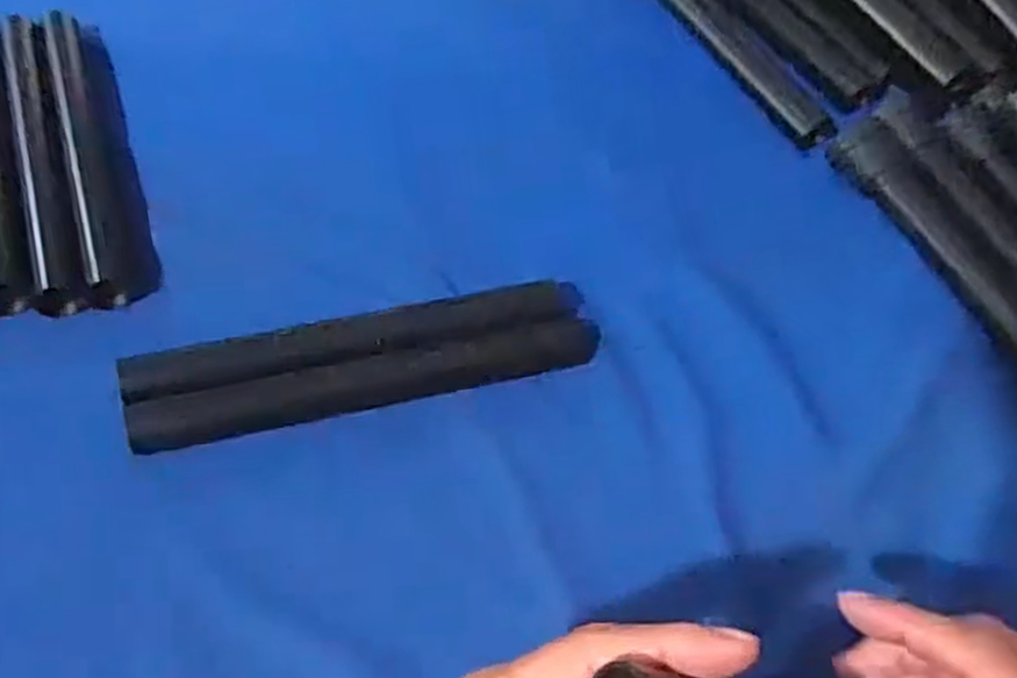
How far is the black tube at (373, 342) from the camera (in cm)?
44.9
